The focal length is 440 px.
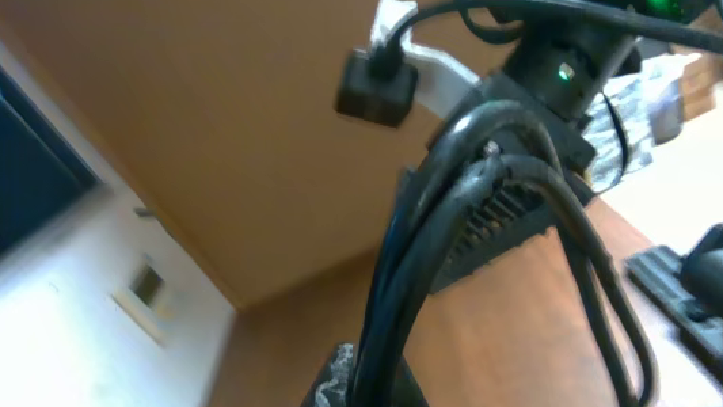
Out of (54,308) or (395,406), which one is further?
(54,308)

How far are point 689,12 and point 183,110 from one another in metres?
0.823

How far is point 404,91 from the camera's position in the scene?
23.1cm

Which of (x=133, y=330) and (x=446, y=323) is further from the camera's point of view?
(x=133, y=330)

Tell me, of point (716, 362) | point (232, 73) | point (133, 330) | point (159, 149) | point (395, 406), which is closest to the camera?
point (395, 406)

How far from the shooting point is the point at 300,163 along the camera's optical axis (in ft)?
2.970

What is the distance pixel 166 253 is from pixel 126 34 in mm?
425

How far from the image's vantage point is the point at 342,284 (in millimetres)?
917

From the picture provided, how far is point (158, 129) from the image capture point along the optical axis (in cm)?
87.8

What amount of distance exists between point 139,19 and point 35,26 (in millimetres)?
187

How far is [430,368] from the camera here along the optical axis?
2.032 ft

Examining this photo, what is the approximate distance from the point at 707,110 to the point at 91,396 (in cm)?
286.6

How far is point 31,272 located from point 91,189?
0.304 meters

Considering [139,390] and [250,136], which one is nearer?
[139,390]

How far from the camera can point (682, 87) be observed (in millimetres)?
2197

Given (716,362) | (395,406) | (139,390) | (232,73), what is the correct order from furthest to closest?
(232,73)
(139,390)
(716,362)
(395,406)

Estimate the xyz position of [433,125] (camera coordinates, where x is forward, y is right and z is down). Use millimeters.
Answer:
(867, 142, -153)

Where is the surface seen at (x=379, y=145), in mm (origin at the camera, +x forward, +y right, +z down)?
(888, 36, -116)

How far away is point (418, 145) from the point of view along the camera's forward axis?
88.5 centimetres

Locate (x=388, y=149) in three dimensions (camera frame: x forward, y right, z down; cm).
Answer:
(89.2, 5.5, -10.8)

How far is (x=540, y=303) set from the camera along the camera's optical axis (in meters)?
0.619

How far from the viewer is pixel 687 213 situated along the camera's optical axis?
5.744 feet

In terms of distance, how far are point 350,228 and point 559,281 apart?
0.460 metres
